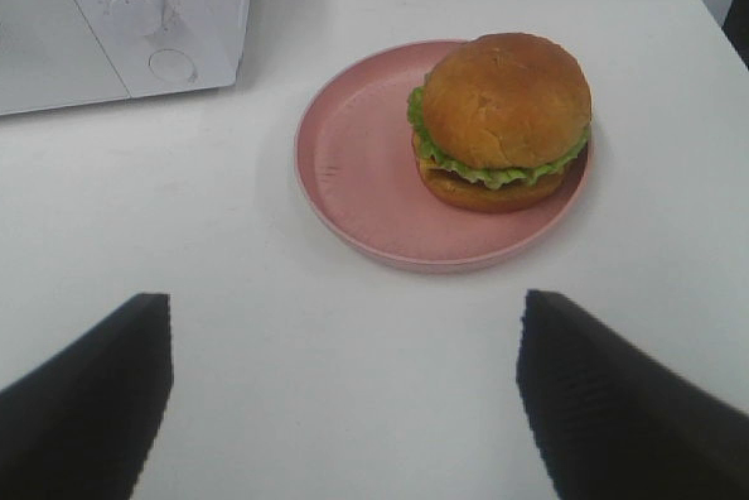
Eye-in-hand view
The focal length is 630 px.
> How far does the hand have to reach forward to get level with the burger at (505, 123)?
a: 167 millimeters
b: 244 millimeters
b
> Tell me the sideways distance I'd have to cover to line up with the burger at (505, 123).
a: left: 96 millimeters
b: right: 96 millimeters
b
> For the next grasp on the pink round plate at (358, 167), shift left or shift right?
a: left
b: right
b
